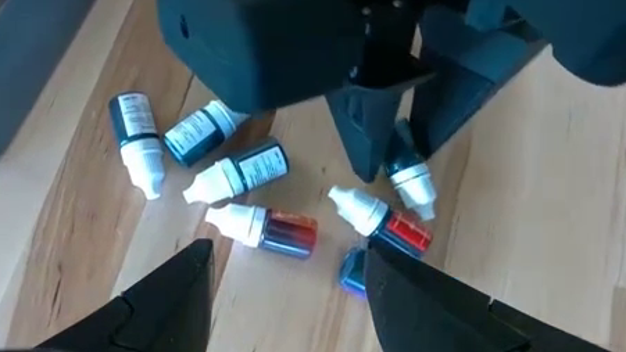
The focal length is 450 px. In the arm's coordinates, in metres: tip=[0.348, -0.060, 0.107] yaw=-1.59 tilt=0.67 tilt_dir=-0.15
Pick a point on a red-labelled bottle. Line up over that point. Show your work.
Red-labelled bottle: at (279, 232)
Going straight down, the gripper lands at: (257, 297)
Offset right in the image ≈ 0.008 m
Offset up in the image ≈ 0.025 m
Image right, in the arm's axes = (cos(yaw), sin(yaw)) = (cos(-1.59), sin(-1.59)) = (-0.019, -1.000)
Image up, in the arm's axes = (-sin(yaw), cos(yaw)) = (1.000, -0.019)
Move = offset right × image right + offset up × image up = 0.008 × (-0.019, -1.000) + 0.025 × (1.000, -0.019) = (0.025, -0.008) m
New position = tip + move = (0.348, -0.060) + (0.025, -0.008) = (0.373, -0.068) m
Distance to move = √(0.025² + (-0.008)²) = 0.026 m
Lined up already (within 0.02 m)? 0.026 ≥ 0.02, so no
